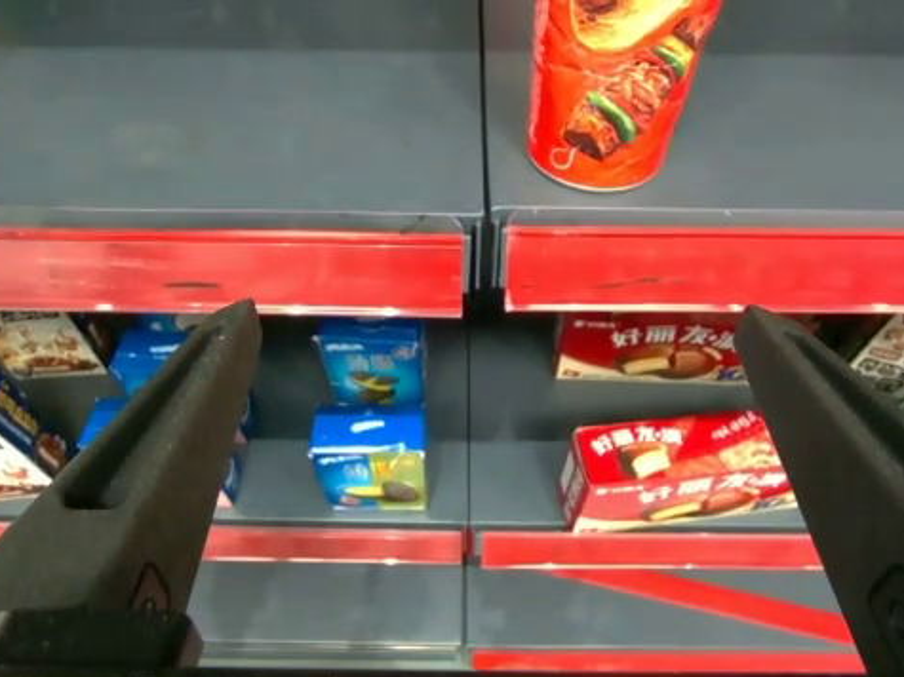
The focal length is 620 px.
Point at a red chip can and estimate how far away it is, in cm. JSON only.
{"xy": [615, 86], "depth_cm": 24.3}
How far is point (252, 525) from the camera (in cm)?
56.1
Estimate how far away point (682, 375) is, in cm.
65.6
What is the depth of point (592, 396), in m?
0.645
